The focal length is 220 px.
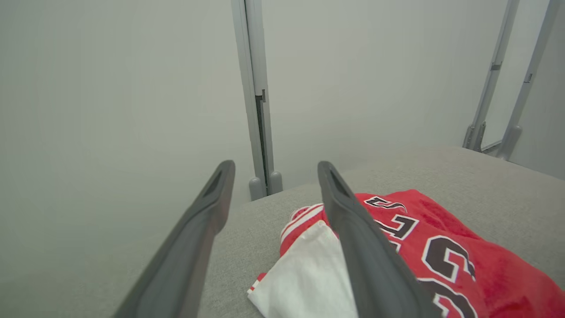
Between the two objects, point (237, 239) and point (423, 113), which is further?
point (423, 113)

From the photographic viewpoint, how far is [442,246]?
7.26 inches

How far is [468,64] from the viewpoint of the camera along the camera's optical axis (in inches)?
33.97

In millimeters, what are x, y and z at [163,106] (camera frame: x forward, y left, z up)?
(487, 270, 109)

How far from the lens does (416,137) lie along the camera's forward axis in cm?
91.2

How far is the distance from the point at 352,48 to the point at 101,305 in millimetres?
738

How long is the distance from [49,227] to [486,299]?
789mm

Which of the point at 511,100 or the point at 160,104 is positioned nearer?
the point at 160,104

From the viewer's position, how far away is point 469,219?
29.9 centimetres

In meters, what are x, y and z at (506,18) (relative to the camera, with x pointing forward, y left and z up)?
(0.847, -0.961, 0.584)

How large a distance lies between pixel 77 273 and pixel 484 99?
1520mm

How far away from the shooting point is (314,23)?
549 mm

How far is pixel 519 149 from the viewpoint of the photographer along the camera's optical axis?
114.2cm

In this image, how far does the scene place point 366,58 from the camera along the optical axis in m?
0.66

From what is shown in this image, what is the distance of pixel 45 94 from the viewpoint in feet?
1.29

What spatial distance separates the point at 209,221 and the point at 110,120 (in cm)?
52.3

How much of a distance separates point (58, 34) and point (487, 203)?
0.80m

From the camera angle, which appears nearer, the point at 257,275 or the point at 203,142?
the point at 257,275

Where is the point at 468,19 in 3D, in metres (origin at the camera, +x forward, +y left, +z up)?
(0.765, -0.704, 0.508)

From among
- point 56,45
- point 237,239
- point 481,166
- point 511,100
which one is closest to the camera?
point 237,239

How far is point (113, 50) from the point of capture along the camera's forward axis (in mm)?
412

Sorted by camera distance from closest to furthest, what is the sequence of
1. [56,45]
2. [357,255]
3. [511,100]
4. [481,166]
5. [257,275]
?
[357,255] < [257,275] < [56,45] < [481,166] < [511,100]

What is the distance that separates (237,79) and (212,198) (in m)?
0.50
